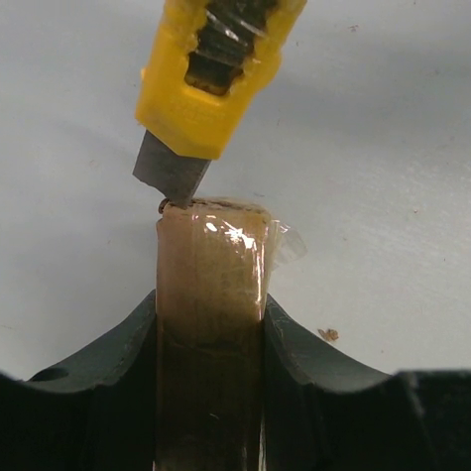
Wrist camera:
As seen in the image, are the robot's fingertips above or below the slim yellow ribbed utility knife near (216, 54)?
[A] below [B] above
[A] below
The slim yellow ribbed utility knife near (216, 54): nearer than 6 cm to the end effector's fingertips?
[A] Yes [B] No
[B] No
